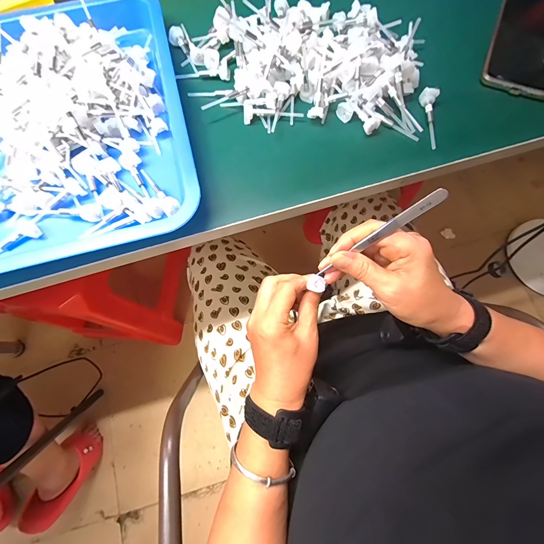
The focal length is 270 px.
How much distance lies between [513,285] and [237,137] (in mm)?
1115

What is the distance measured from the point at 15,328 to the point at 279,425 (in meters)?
1.171

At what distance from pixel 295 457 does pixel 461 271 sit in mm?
1076

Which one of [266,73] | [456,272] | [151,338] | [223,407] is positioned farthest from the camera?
[456,272]

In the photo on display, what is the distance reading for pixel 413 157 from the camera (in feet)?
0.968

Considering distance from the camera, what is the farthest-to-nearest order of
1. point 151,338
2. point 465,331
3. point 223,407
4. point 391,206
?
point 151,338
point 391,206
point 223,407
point 465,331

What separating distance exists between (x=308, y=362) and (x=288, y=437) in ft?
0.226

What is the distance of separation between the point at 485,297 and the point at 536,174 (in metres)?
0.502

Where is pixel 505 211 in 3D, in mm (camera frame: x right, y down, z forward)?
(833, -217, 975)

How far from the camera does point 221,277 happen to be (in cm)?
50.3

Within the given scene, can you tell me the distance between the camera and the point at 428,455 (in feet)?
0.656

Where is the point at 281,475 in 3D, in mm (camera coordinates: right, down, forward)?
(9, 189, 254)

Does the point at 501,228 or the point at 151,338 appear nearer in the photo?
the point at 151,338

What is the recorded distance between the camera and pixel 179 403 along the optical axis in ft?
1.367

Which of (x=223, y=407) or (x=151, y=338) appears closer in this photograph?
(x=223, y=407)

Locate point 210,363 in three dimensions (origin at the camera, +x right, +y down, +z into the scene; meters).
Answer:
(-0.104, 0.154, 0.460)

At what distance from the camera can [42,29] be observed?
275 millimetres

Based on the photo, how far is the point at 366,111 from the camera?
292mm

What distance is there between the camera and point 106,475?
0.869m

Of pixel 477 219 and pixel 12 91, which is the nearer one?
pixel 12 91

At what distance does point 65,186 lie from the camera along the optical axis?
0.274m

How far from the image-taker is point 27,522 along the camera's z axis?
0.673 m

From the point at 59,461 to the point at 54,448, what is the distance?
0.039m
